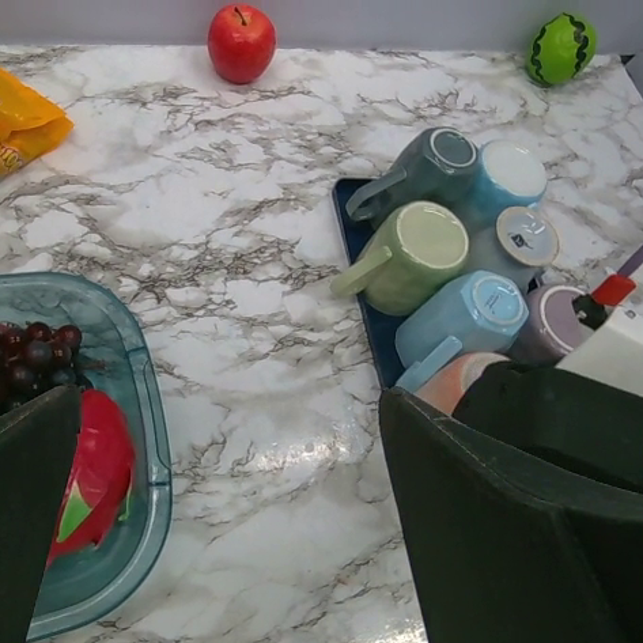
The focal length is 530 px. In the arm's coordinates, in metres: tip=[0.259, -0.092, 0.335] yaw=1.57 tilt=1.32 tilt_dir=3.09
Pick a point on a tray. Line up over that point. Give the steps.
Tray: pixel (89, 583)
Spot straight below the gripper: (175, 509)
Offset right in the image: about -0.054 m
Offset up in the image: about -0.046 m
Image right, in the arm's axes = (cos(yaw), sin(yaw)) = (cos(1.57), sin(1.57)) = (0.001, 1.000)
Image up, in the arm's axes = (-sin(yaw), cos(yaw)) = (-1.000, 0.001)
Move = offset right * image right + offset up * image up = -0.054 * (0.001, 1.000) + (-0.046) * (-1.000, 0.001) = (0.046, -0.054) m
Goal = tip + move = (0.259, -0.092) + (0.046, -0.054) = (0.305, -0.146) m
Length of the move = sqrt(0.046^2 + (-0.054)^2) = 0.071 m
Lined up before moving (within 0.02 m)? 0.071 >= 0.02, so no
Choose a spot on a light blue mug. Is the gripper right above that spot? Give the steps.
Light blue mug: pixel (479, 313)
Spot straight below the gripper: (175, 509)
Offset right in the image: about 0.237 m
Offset up in the image: about 0.156 m
Image right, in the arm's axes = (cos(yaw), sin(yaw)) = (cos(1.57), sin(1.57)) = (0.001, 1.000)
Image up, in the arm's axes = (-sin(yaw), cos(yaw)) = (-1.000, 0.001)
Move = offset right * image right + offset up * image up = 0.237 * (0.001, 1.000) + 0.156 * (-1.000, 0.001) = (-0.156, 0.237) m
Goal = tip + move = (0.259, -0.092) + (-0.156, 0.237) = (0.103, 0.145) m
Length of the move = sqrt((-0.156)^2 + 0.237^2) = 0.284 m
Lined up (within 0.02 m)? 0.284 >= 0.02, so no
